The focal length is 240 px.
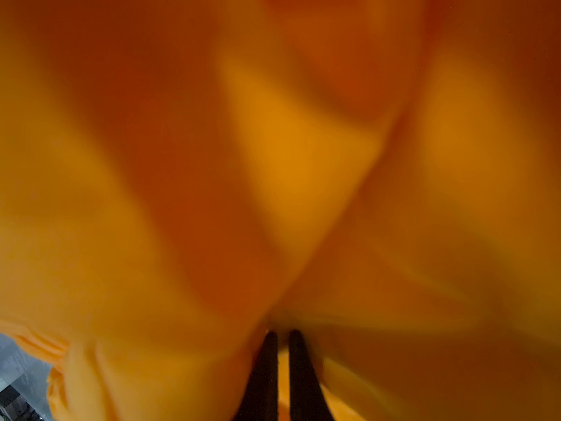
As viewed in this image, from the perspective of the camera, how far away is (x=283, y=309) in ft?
0.295

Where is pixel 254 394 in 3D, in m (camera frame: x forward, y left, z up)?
(0.064, 0.007, -0.047)

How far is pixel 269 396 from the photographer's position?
6.6 centimetres

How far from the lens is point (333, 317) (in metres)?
0.083

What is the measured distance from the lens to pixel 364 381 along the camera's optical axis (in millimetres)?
85

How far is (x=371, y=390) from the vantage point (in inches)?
3.35

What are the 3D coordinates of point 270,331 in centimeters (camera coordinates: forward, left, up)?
(9.3, 0.4, -4.4)

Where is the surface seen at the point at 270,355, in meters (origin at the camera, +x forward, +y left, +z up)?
(0.079, 0.003, -0.045)

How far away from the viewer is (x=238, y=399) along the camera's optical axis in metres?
0.098

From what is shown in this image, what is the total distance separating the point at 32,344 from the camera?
0.400ft

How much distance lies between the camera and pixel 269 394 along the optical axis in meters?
0.066

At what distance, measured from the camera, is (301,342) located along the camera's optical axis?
8.5cm
